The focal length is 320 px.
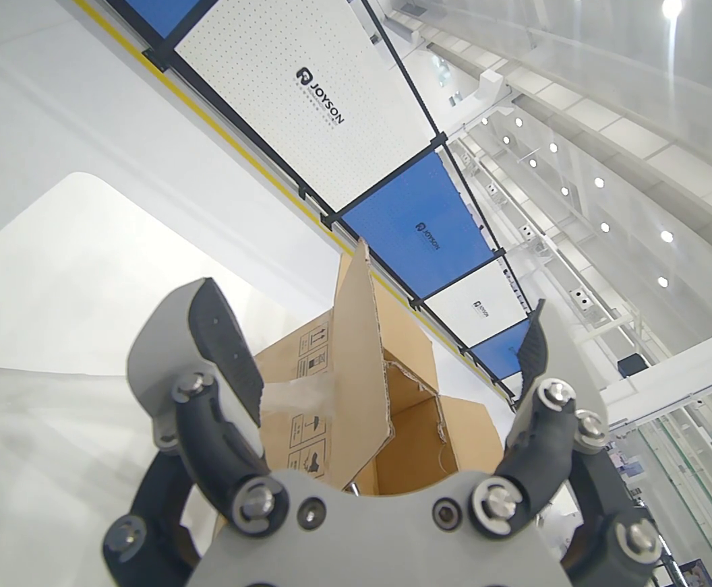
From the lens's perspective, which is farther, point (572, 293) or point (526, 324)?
point (572, 293)

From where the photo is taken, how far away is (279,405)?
0.36 meters

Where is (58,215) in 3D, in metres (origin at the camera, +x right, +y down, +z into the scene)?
(-0.333, -0.087, 0.363)

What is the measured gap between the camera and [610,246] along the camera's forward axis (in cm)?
820.0

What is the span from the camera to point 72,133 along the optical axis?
1.12m

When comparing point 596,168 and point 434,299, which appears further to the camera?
point 596,168

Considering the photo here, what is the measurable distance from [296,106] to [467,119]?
9128 millimetres

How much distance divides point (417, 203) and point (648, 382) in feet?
19.43

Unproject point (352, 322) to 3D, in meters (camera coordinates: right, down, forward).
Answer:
(-0.002, 0.029, 0.326)

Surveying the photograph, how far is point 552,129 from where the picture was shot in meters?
8.64

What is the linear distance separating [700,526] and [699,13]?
10.69 metres

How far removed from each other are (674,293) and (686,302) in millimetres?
317

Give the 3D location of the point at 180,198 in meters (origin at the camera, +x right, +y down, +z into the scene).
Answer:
(-0.761, -0.413, 1.418)

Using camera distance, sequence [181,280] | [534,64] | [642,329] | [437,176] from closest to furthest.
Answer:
[181,280] → [437,176] → [642,329] → [534,64]

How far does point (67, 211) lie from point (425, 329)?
131.78 inches

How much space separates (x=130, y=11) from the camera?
1.66 m

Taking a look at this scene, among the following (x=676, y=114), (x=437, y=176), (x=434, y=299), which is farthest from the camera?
(x=676, y=114)

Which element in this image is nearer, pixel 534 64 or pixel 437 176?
pixel 437 176

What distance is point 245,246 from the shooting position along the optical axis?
1634 millimetres

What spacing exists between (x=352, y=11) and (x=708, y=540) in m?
11.61

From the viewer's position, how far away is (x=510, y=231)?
29.031 feet

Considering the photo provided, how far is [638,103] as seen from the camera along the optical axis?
6.45 m

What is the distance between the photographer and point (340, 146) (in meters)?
2.27
